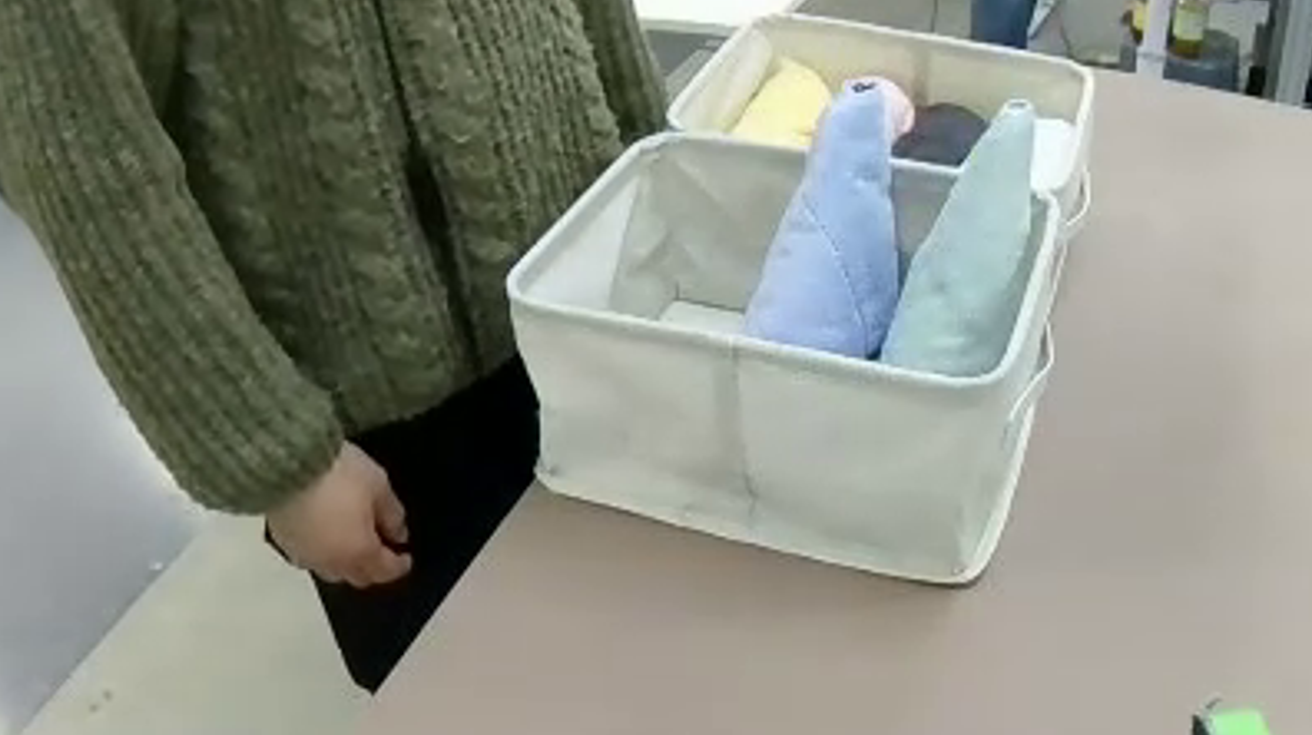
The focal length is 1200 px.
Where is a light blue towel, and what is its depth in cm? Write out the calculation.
Location: (829, 279)
Opposite edges: (793, 202), (895, 241)
Size in the image = √((895 − 793)² + (241 − 202)²) = 109 px
Actual size ≈ 6.4 cm
Depth = focal length × actual size ÷ size in the image = 1200 × 6.4 ÷ 109 = 70.5 cm
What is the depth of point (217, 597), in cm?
180.8
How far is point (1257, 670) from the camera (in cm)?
60.4
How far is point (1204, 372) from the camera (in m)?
0.796
